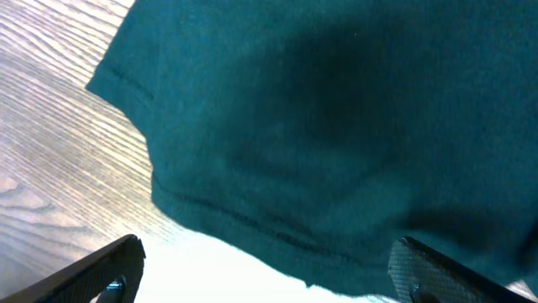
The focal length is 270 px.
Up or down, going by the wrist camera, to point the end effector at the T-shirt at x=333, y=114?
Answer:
up
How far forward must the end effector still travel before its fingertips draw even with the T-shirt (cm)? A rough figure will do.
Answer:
roughly 4 cm
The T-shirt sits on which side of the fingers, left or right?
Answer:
right
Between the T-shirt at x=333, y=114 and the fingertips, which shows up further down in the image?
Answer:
the fingertips
